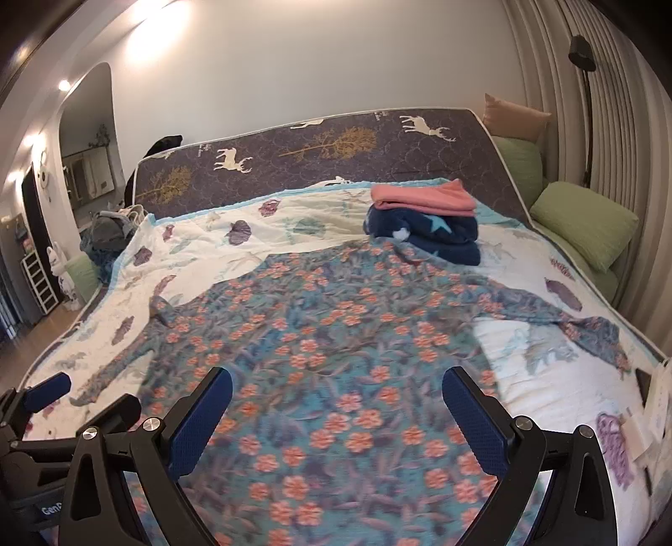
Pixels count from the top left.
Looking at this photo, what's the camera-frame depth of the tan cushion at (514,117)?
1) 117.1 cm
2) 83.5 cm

2)

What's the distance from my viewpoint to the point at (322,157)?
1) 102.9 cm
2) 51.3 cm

1)

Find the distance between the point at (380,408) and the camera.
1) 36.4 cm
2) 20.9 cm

2)

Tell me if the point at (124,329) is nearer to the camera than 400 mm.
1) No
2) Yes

1)

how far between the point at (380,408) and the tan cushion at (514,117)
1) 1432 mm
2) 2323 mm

1)

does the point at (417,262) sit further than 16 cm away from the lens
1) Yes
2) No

1)

